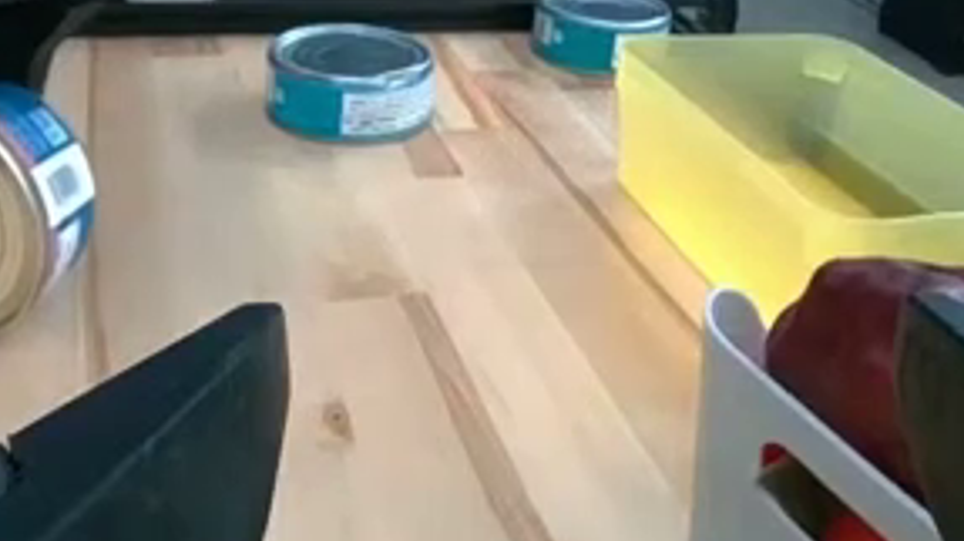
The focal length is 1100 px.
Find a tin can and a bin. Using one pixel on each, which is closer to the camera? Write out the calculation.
Tin can: pixel (589, 15), depth ≈ 66.2 cm
Bin: pixel (754, 169), depth ≈ 39.9 cm
Comparison: 39.9 < 66.2
Closer: bin
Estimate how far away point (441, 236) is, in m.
0.462
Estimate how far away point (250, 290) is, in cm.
41.0
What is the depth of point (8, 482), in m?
0.069
